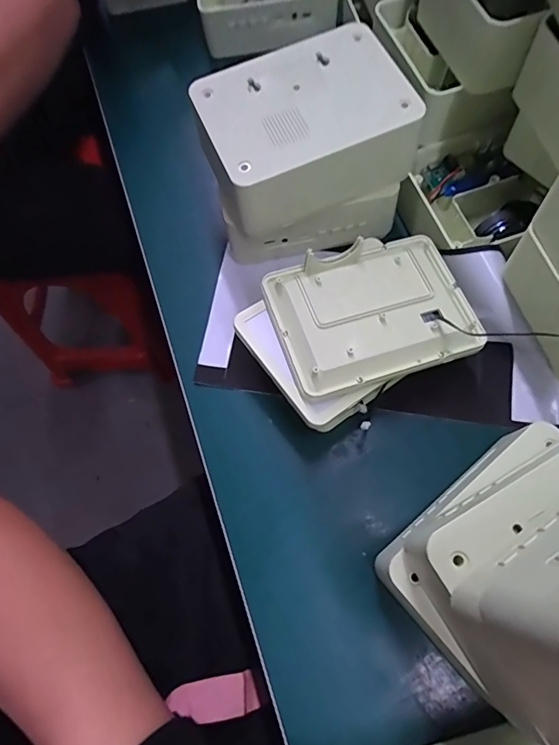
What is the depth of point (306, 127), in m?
0.302
